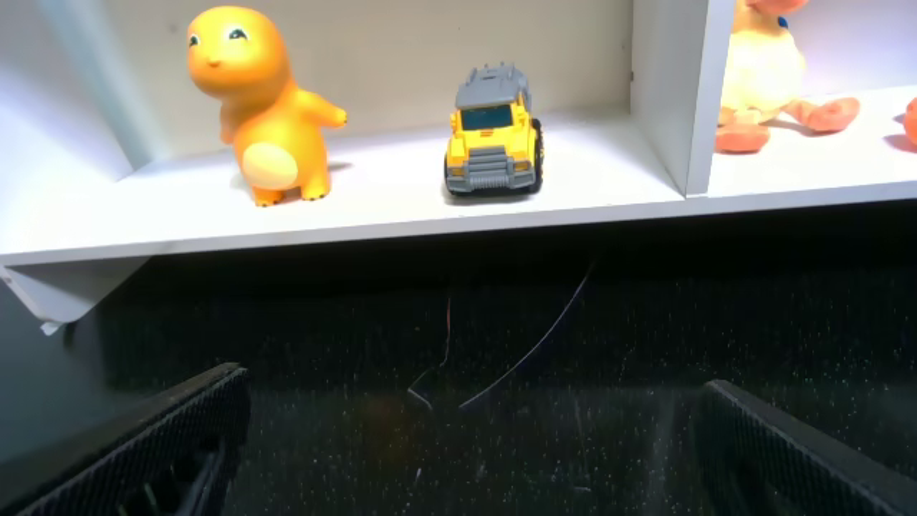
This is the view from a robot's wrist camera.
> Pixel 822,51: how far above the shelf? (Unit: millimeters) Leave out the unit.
27
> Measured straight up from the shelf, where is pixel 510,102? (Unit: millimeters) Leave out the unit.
62
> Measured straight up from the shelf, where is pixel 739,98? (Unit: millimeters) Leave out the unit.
29
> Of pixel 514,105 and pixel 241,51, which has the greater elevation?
pixel 241,51
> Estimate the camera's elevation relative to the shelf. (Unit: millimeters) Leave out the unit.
144
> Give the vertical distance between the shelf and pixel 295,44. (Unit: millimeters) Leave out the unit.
92
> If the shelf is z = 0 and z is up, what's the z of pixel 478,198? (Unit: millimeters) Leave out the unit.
0
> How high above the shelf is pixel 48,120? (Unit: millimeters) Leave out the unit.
73
